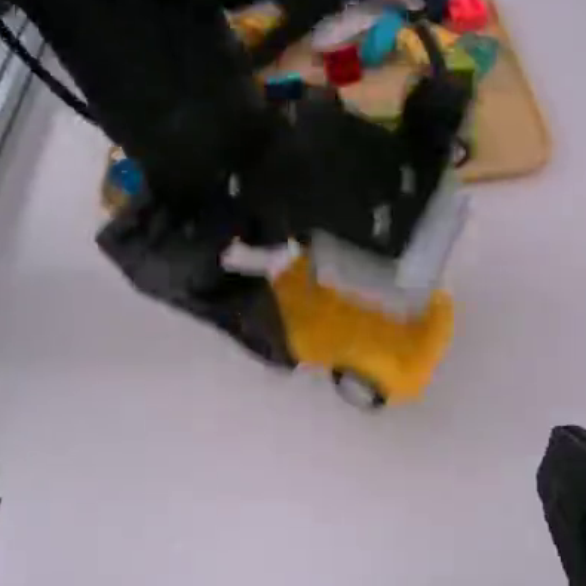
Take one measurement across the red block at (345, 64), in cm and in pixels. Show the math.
Actual size: about 3.3 cm
Opposite edges: (325, 71), (359, 61)
Size in pixels = sqrt((359 - 325)^2 + (71 - 61)^2) = 35 px
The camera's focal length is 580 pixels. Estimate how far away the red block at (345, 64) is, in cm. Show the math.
Distance = focal length * actual size / size in pixels = 580 * 3.3 / 35 = 54.7 cm
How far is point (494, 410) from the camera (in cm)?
35.7
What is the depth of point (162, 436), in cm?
38.8
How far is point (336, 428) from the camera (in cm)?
36.9
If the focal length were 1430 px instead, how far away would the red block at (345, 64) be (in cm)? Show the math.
Distance = focal length * actual size / size in pixels = 1430 * 3.3 / 35 = 134.8 cm
